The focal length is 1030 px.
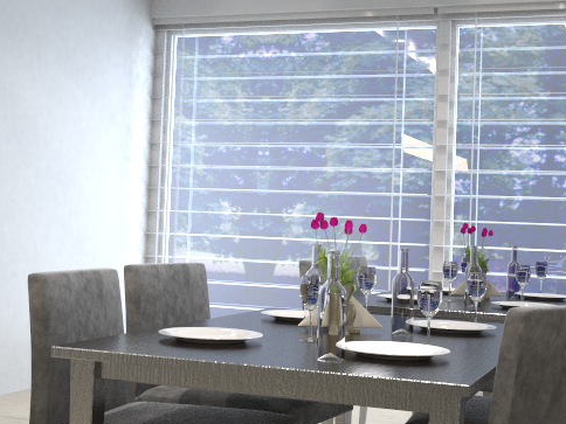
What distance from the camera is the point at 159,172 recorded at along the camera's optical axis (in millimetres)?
6368

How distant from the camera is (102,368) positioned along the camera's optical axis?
194cm

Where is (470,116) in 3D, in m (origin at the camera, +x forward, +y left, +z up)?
(5.79, -1.05, 0.54)

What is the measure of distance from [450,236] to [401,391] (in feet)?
13.5

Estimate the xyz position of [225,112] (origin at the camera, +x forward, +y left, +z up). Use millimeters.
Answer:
(6305, 355, 609)

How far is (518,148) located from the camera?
224 inches

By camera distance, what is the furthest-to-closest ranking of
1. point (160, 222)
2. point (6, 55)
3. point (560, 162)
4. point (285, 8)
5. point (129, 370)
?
point (160, 222), point (285, 8), point (560, 162), point (6, 55), point (129, 370)

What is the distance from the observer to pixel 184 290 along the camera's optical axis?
9.32 feet

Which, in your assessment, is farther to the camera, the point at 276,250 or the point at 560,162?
the point at 276,250

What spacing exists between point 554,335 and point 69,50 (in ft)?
13.8

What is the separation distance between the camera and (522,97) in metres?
5.70

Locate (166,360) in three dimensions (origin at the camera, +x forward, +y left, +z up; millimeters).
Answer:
(1849, 208, -265)

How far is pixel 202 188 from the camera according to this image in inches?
246

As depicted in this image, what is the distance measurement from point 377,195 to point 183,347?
13.3ft

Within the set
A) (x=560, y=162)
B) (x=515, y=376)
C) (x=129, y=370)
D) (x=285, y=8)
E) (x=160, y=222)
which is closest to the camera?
(x=515, y=376)

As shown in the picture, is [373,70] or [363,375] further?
[373,70]

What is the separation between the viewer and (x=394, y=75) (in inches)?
234

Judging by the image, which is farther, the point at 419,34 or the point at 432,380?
the point at 419,34

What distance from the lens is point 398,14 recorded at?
19.1 feet

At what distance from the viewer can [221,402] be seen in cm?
250

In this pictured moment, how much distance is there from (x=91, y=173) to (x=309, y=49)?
1489 millimetres

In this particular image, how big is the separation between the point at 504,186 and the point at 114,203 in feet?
7.26

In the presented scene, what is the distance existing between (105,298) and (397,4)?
3.84 meters
